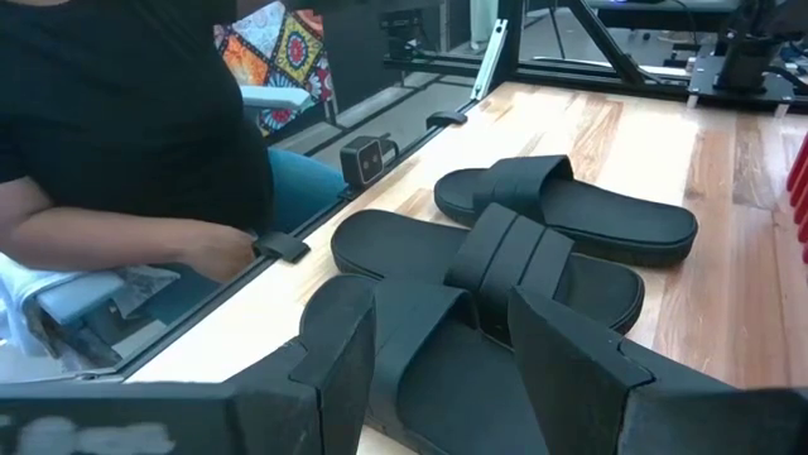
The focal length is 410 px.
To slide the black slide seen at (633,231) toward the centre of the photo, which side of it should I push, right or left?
right
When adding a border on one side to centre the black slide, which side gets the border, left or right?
right
